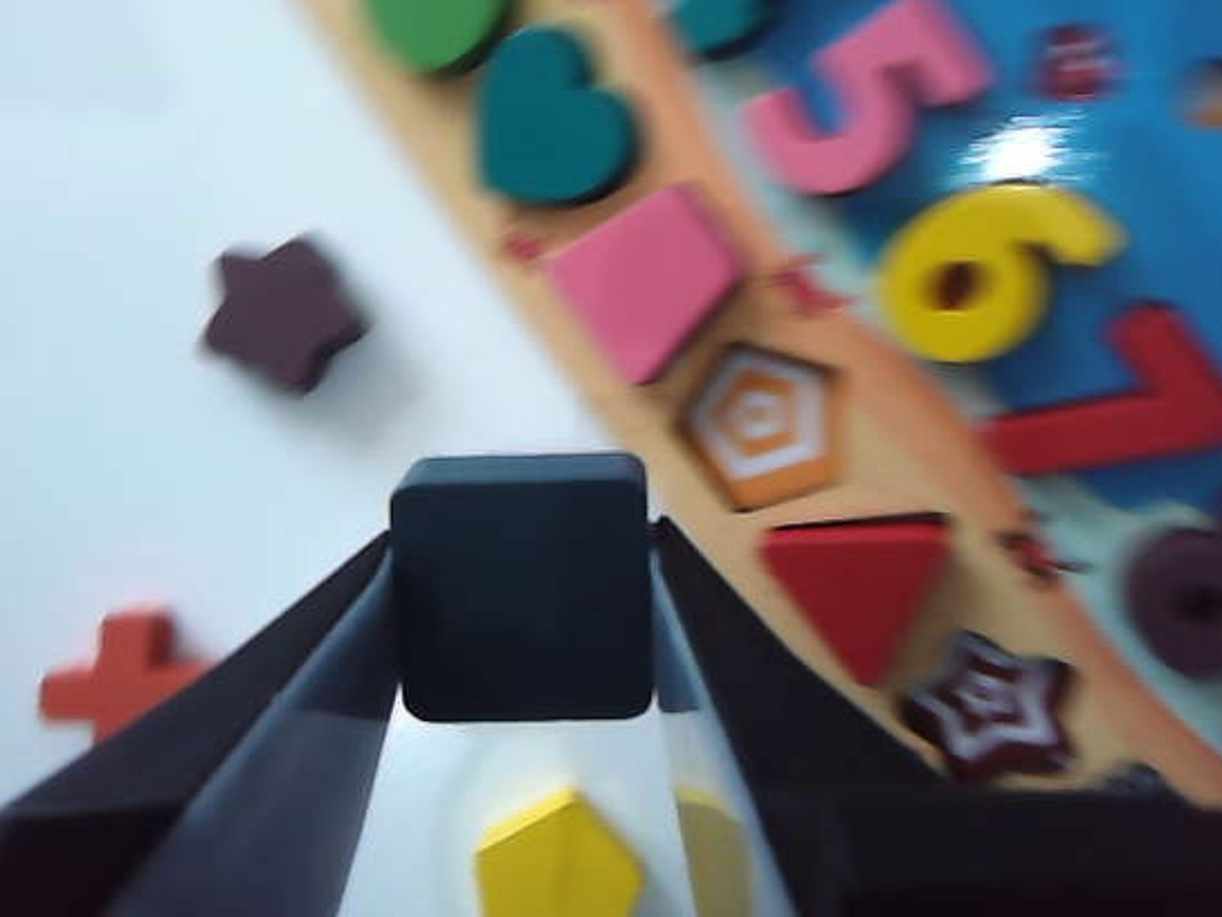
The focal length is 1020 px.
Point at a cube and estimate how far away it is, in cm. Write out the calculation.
Pixel: (520, 587)
Opposite edges: (518, 454), (525, 722)
Size in pixels = sqrt((525 - 518)^2 + (722 - 454)^2) = 268 px
Real size ≈ 3.4 cm
Distance = focal length * real size / size in pixels = 1020 * 3.4 / 268 = 12.9 cm
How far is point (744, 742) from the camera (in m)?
0.087
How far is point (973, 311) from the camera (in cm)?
18.9
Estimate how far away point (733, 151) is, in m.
0.204
